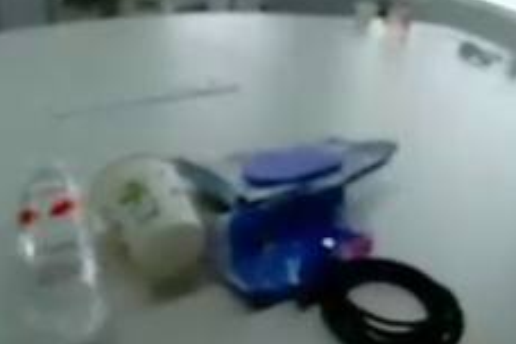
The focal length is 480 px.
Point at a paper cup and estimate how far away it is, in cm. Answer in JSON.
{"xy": [141, 200], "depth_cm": 32.7}
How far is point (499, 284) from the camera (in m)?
0.390
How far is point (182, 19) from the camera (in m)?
1.189
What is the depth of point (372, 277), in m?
0.373
